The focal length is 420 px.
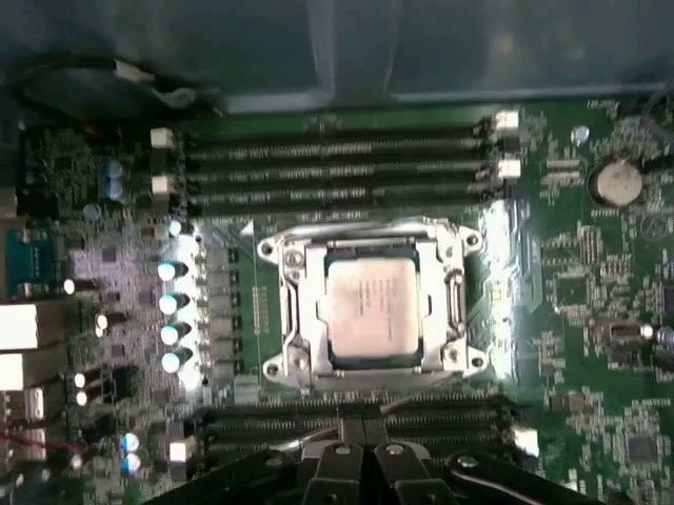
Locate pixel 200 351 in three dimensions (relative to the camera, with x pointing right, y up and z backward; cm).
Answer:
(-6.2, -4.4, -19.2)

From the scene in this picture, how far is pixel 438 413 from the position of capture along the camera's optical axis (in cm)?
18.9

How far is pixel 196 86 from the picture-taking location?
17.1cm

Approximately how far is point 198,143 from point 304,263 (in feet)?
0.24

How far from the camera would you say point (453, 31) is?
0.436 ft

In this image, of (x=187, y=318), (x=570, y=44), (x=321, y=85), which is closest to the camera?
(x=570, y=44)

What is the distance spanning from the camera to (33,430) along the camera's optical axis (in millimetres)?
179

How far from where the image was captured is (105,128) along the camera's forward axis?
192 mm

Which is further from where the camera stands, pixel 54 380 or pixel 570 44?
pixel 54 380

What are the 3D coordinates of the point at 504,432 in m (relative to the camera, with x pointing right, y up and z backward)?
(0.074, -0.077, -0.181)

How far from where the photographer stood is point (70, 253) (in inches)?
7.64

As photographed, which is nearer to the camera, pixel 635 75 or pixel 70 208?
pixel 635 75

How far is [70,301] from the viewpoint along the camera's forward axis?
0.19 metres

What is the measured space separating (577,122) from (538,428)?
143 millimetres

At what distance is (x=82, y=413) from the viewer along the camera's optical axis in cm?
19.3

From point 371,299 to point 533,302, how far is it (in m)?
0.08

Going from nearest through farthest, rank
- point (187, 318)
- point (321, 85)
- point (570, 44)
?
point (570, 44) → point (321, 85) → point (187, 318)

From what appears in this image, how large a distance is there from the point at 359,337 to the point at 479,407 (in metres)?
0.06

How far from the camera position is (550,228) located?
0.19m

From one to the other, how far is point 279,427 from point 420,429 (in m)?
0.06

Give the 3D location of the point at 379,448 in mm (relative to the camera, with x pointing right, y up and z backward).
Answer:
(12, -52, -113)

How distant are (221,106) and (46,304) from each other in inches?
4.47
